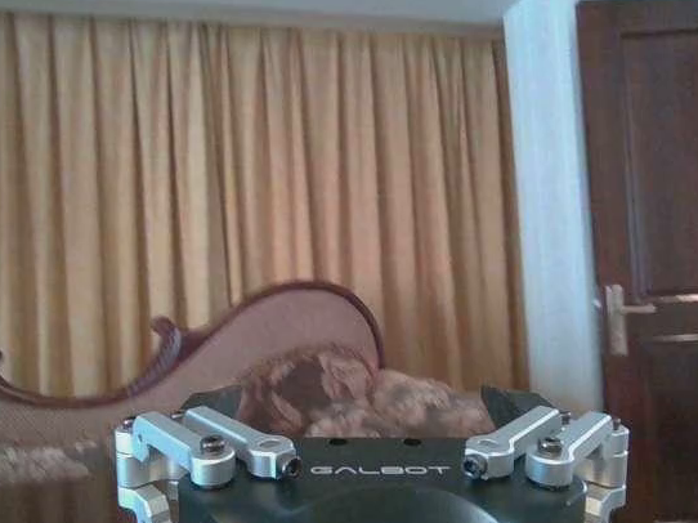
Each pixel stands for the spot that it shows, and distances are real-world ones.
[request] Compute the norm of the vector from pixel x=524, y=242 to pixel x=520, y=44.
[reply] 86.6 cm
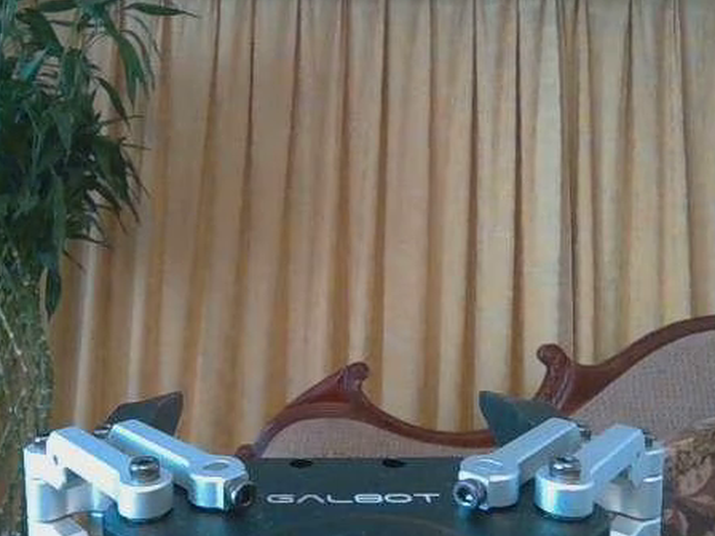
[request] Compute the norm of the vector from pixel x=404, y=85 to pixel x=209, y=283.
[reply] 107.5 cm
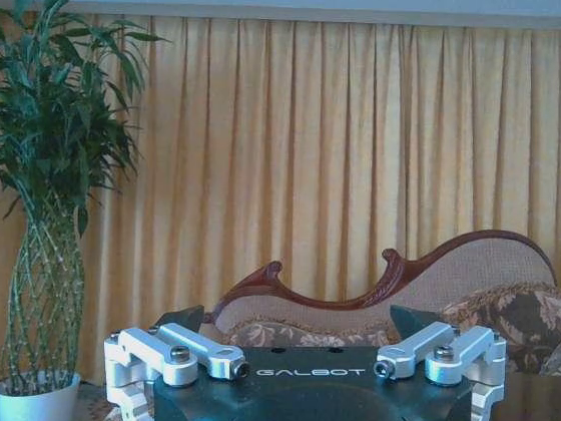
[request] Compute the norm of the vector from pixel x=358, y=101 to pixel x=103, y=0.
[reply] 158.2 cm
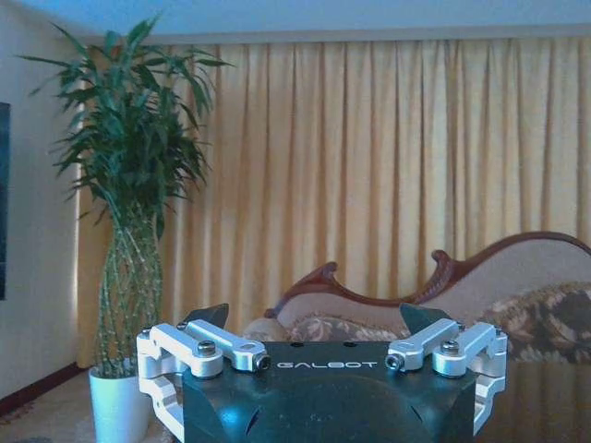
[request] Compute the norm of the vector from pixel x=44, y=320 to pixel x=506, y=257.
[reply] 273.6 cm
